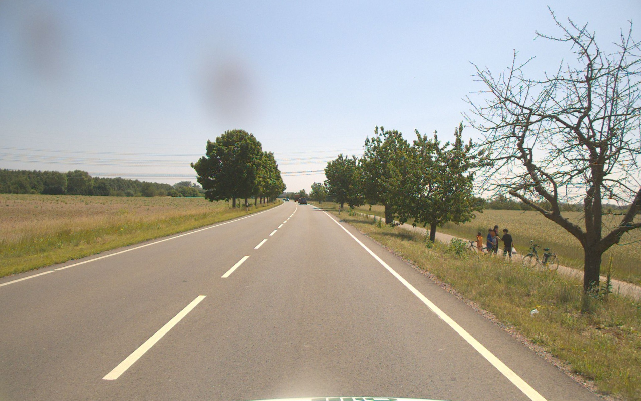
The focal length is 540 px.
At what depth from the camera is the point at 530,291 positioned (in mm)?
9428

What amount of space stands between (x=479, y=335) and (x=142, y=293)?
5231 millimetres

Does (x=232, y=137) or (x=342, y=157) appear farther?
(x=342, y=157)

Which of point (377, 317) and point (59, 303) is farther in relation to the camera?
point (59, 303)

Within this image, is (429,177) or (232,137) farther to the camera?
(232,137)

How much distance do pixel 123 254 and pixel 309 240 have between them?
7.55 m

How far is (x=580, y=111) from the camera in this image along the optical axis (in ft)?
34.4

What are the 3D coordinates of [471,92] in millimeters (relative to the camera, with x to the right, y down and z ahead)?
(3632, -2491, 13412)

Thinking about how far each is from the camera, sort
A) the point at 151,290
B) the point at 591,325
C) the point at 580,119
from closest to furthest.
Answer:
the point at 591,325
the point at 151,290
the point at 580,119

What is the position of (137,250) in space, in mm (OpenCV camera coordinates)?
(-5362, 1443, 15368)

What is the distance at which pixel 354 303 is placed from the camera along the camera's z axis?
8.06 meters

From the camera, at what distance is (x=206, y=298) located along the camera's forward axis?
26.8 ft

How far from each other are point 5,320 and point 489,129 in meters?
9.92

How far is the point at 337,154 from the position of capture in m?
76.6

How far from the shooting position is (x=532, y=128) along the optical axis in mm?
13146

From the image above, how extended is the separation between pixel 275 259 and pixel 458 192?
43.8 feet

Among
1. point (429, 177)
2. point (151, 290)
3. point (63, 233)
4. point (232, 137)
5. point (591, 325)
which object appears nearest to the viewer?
point (591, 325)

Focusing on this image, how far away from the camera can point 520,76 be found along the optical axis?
36.6ft

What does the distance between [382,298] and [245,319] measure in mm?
2450

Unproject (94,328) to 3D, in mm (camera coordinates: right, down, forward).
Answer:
(-2715, 1467, 6320)

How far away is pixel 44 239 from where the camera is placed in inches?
648

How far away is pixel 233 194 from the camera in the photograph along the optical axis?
66.4 m

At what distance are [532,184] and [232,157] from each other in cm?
5902
